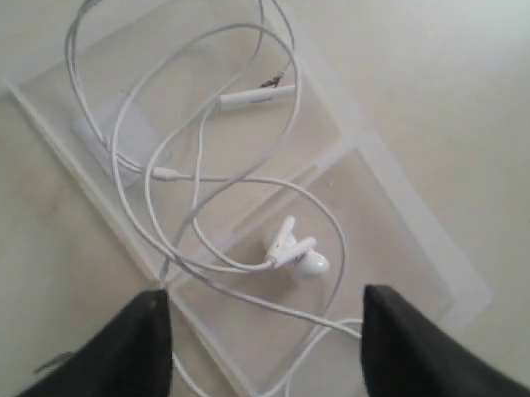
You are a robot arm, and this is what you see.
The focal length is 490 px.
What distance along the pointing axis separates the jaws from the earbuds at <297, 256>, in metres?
0.086 m
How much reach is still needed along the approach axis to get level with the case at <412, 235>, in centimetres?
10.7 cm
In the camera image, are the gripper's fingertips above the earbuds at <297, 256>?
no
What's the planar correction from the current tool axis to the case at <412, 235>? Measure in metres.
0.069 m right / 0.027 m down
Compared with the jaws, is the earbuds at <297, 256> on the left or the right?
right
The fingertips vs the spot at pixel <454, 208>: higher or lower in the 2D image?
lower
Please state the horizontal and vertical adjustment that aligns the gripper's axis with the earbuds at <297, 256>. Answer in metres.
0.014 m right / 0.027 m down
